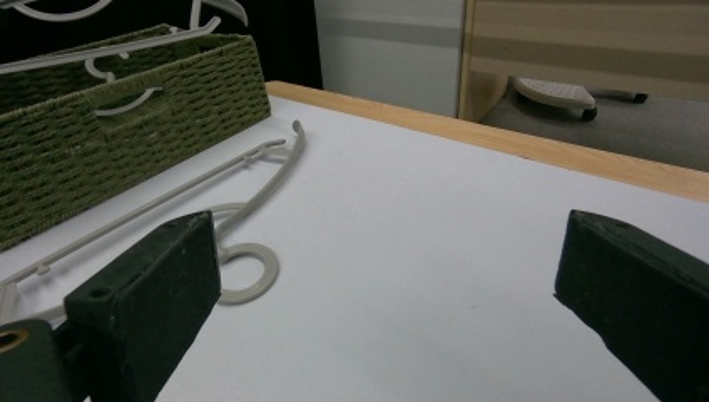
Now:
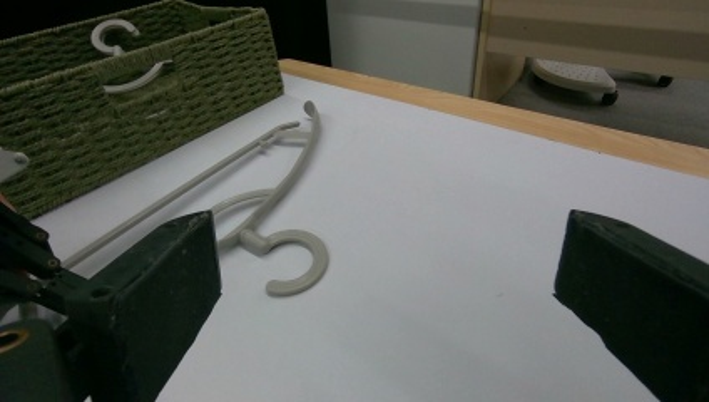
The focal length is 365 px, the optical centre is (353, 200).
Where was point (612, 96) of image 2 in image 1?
[592, 112]
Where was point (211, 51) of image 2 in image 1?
[200, 76]
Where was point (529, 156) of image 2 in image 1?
[503, 174]
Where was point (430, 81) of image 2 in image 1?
[417, 99]
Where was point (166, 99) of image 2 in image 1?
[156, 123]
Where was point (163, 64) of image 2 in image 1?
[153, 91]
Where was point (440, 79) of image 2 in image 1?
[426, 98]
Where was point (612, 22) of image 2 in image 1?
[587, 43]
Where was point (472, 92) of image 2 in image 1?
[457, 111]
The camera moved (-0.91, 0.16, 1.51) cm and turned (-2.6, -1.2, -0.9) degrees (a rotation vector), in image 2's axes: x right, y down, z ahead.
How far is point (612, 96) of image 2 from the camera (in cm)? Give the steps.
Same point in image 1: (592, 112)
Lens distortion: small
Without the rotation = (592, 112) rotated by (2.6, 1.2, 0.9) degrees = (608, 97)
Disparity in x = 608 - 612 = -4 px, too small to triangulate
Depth by eye ≈ 160.0 cm
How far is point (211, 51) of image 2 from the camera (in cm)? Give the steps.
Same point in image 1: (200, 76)
Lens distortion: small
Without the rotation = (200, 76) rotated by (2.6, 1.2, 0.9) degrees = (209, 56)
Disparity in y = 56 - 51 = 5 px, too small to triangulate
Depth by eye ≈ 45.2 cm
